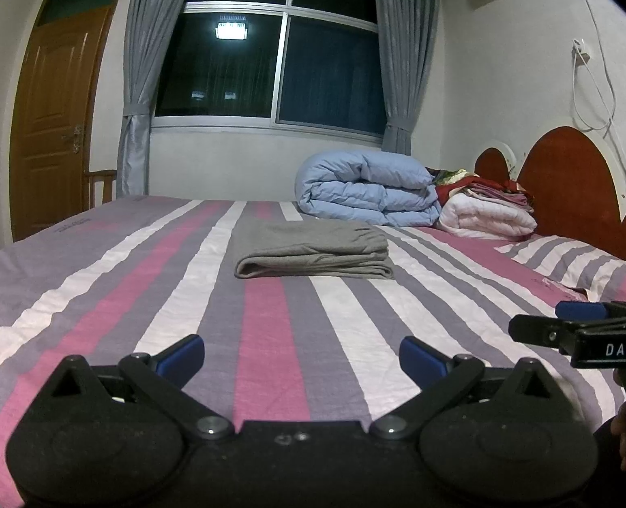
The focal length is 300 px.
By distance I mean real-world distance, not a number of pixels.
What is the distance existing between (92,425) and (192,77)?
6.948 ft

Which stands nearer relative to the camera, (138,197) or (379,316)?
(379,316)

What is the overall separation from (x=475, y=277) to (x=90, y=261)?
2.553 ft

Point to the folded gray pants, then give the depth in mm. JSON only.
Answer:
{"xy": [314, 251], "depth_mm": 497}

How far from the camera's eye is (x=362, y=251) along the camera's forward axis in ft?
1.774

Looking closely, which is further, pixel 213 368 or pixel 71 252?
pixel 71 252

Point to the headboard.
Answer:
[565,182]

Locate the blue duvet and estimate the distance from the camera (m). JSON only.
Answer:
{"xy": [367, 194], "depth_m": 1.062}

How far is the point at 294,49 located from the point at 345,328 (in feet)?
6.675

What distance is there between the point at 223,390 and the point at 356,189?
0.941 m

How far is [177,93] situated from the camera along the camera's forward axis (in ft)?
5.350

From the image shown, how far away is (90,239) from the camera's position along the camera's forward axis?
1.887 ft

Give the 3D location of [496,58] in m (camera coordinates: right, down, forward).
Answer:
(1.136, -1.215, 1.308)

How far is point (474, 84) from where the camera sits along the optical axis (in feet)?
5.177

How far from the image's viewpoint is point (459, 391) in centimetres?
7.1

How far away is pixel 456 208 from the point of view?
1079mm

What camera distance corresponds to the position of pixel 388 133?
191.3 cm

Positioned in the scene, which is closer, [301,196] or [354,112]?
[301,196]

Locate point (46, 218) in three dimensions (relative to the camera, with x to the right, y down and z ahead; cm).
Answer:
(-183.5, -27.4, 147.0)

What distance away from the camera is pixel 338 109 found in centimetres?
189.8
